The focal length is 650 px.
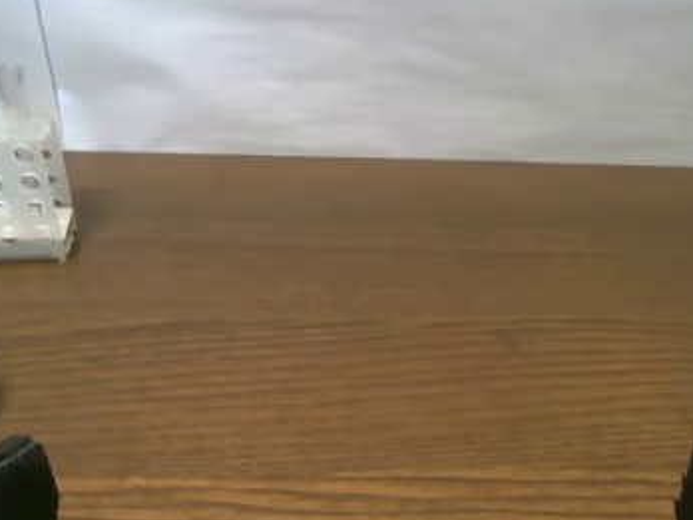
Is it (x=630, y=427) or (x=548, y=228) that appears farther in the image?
(x=548, y=228)

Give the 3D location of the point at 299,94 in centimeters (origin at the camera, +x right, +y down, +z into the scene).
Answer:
(-4.2, -15.1, 60.2)

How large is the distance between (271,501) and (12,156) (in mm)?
276

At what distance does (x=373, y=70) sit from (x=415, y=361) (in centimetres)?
31.1

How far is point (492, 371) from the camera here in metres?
0.381

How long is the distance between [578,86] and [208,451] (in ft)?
1.577

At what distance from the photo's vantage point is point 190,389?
0.357m

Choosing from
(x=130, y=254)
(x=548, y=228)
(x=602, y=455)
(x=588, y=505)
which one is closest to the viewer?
(x=588, y=505)

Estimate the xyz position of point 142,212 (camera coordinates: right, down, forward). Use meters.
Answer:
(-0.161, -0.038, 0.522)

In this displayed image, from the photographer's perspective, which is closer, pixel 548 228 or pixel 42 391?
pixel 42 391

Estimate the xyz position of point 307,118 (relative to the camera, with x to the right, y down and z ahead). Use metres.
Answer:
(-0.035, -0.132, 0.614)

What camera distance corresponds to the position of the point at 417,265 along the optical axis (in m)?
0.475

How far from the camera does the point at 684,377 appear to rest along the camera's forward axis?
38.3 centimetres

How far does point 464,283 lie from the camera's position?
0.458 m

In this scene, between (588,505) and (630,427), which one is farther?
(630,427)

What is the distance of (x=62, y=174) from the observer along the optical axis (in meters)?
0.448

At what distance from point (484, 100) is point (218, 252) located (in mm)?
298

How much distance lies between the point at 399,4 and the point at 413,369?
0.338 m

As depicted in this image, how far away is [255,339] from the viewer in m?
0.394

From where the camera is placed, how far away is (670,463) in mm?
325

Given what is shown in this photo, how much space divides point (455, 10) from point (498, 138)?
0.130 metres

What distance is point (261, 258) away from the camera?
0.473 metres

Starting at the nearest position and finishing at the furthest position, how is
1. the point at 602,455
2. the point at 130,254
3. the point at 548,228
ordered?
the point at 602,455 → the point at 130,254 → the point at 548,228
